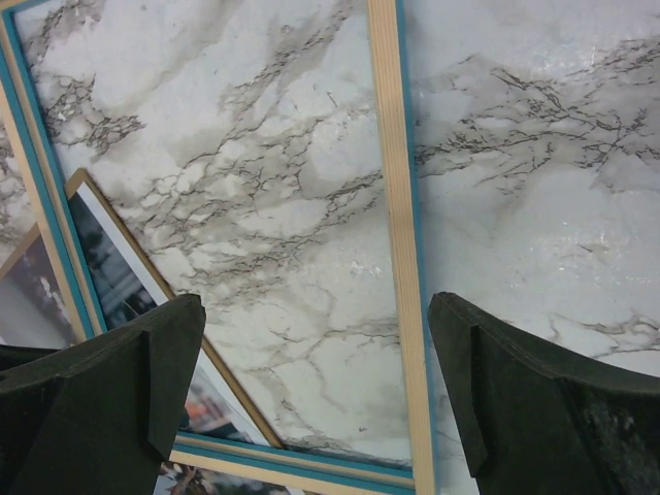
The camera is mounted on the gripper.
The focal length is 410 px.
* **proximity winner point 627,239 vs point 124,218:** point 627,239
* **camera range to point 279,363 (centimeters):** 34.4
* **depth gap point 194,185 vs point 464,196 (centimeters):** 7.1
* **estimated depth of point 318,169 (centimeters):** 27.6
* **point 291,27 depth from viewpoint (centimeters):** 25.1
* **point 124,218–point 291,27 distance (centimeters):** 22.0
